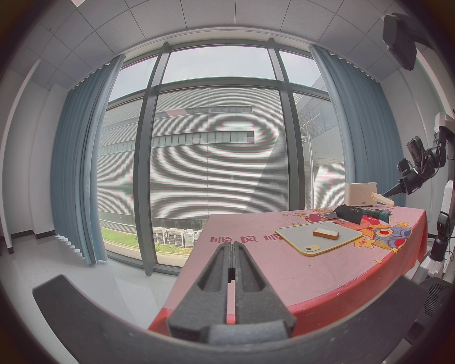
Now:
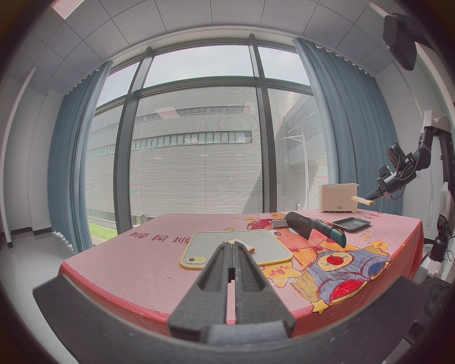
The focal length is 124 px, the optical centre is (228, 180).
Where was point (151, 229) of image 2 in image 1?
[222, 231]
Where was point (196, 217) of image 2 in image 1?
[248, 216]
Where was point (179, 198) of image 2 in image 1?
[207, 198]
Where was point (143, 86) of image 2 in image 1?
[162, 82]
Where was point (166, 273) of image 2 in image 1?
[303, 265]
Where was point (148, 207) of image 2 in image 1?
[172, 208]
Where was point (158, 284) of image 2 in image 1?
[312, 274]
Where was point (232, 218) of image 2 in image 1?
[284, 215]
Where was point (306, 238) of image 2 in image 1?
[358, 223]
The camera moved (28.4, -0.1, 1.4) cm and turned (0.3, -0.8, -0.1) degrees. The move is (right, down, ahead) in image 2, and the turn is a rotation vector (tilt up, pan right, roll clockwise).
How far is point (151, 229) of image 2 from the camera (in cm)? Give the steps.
In image 1: (222, 231)
Lens distortion: too large to triangulate
Depth ≈ 41.2 cm
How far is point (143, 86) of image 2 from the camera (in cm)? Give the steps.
In image 1: (162, 82)
Lens distortion: too large to triangulate
Depth ≈ 112.1 cm
